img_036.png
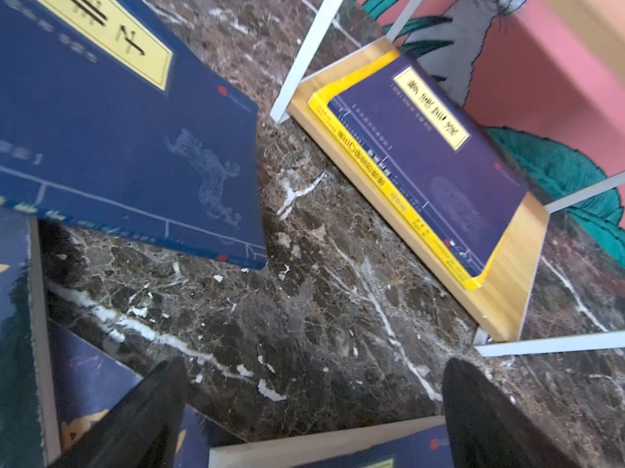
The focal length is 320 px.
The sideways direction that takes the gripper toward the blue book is left.
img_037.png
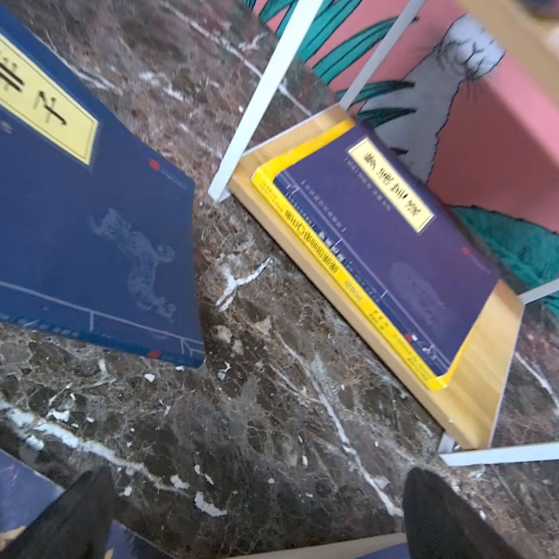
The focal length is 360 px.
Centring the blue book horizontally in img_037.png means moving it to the right.
